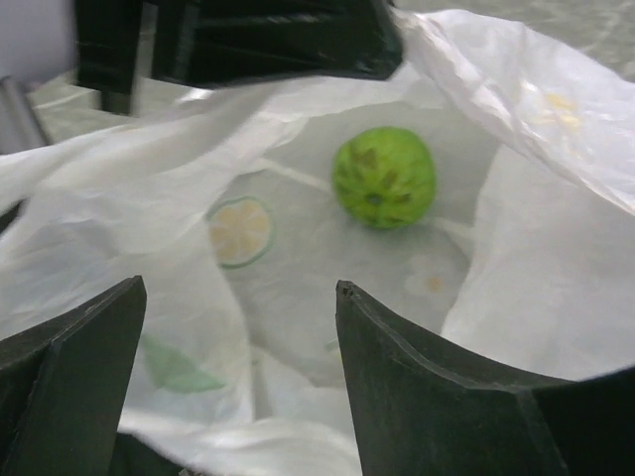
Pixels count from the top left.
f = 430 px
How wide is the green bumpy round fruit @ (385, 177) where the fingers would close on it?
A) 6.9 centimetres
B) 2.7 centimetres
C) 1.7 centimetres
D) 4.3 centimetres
A)
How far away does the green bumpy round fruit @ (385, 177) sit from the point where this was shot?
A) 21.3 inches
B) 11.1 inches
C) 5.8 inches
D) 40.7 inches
B)
